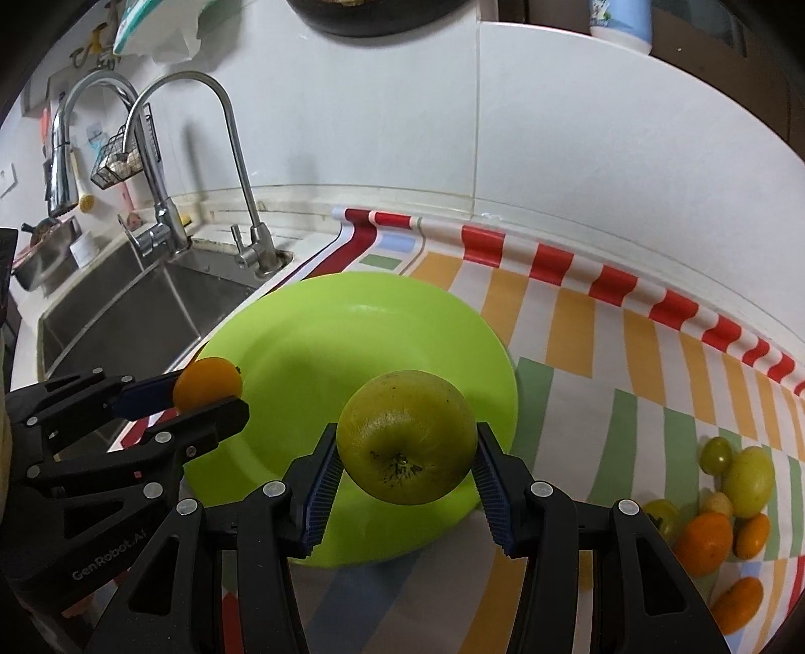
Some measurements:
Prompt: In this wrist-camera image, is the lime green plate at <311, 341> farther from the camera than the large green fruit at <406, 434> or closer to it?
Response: Farther

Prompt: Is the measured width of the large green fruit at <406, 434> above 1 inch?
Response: Yes

